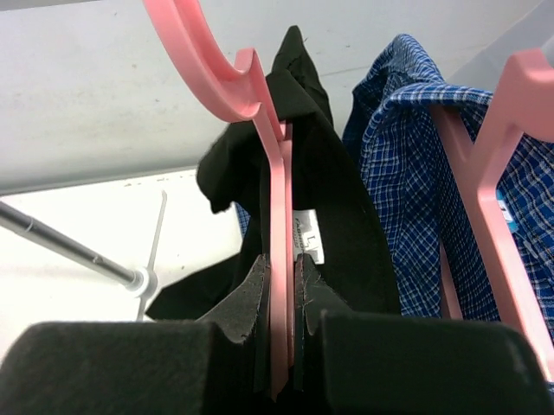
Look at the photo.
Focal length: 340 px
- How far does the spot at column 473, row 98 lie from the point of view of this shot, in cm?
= 13.9
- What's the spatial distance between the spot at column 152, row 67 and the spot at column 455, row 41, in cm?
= 46.2
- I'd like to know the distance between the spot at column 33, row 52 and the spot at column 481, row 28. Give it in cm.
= 65.5
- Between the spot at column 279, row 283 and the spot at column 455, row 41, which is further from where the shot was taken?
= spot at column 455, row 41
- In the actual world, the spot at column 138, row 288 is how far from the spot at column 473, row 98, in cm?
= 55.5
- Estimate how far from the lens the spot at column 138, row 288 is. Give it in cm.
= 56.1
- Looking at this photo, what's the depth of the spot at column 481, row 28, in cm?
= 49.0
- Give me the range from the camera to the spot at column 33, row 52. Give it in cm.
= 49.3
